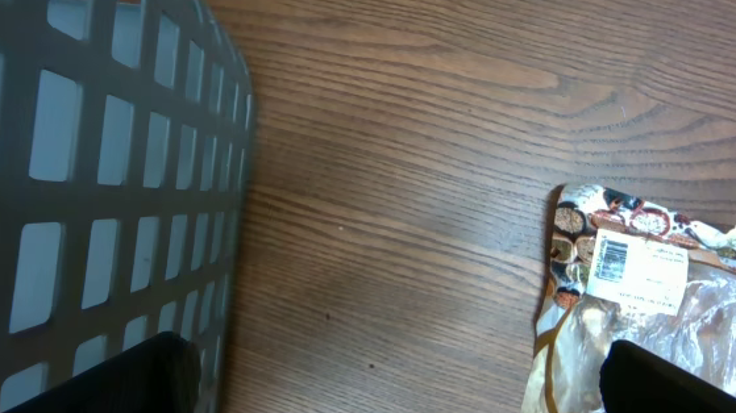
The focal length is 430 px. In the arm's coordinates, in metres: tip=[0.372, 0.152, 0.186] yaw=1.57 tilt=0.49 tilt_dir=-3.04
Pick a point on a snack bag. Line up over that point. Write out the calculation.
Snack bag: at (676, 286)
Going straight down, the gripper lands at: (408, 266)
Gap right in the picture ≈ 0.153 m
Gap up in the picture ≈ -0.005 m
Picture right, in the arm's axes = (cos(yaw), sin(yaw)) = (cos(1.57), sin(1.57)) = (0.001, 1.000)
Picture up, in the arm's axes = (-sin(yaw), cos(yaw)) = (-1.000, 0.001)
Move = gap right × picture right + gap up × picture up = 0.153 × (0.001, 1.000) + (-0.005) × (-1.000, 0.001) = (0.005, 0.153) m
New position = tip + move = (0.372, 0.152) + (0.005, 0.153) = (0.377, 0.305) m
Distance to move = √(0.005² + 0.153²) = 0.153 m
Lined up before moving (within 0.02 m)? 0.153 ≥ 0.02, so no
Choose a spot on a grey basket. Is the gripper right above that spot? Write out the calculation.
Grey basket: at (113, 116)
Going straight down, the gripper lands at: (408, 266)
Gap right in the picture ≈ -0.089 m
Gap up in the picture ≈ 0.062 m
Picture right, in the arm's axes = (cos(yaw), sin(yaw)) = (cos(1.57), sin(1.57)) = (0.001, 1.000)
Picture up, in the arm's axes = (-sin(yaw), cos(yaw)) = (-1.000, 0.001)
Move = gap right × picture right + gap up × picture up = -0.089 × (0.001, 1.000) + 0.062 × (-1.000, 0.001) = (-0.062, -0.089) m
New position = tip + move = (0.372, 0.152) + (-0.062, -0.089) = (0.310, 0.063) m
Distance to move = √((-0.062)² + (-0.089)²) = 0.108 m
Lined up (within 0.02 m)? 0.108 ≥ 0.02, so no
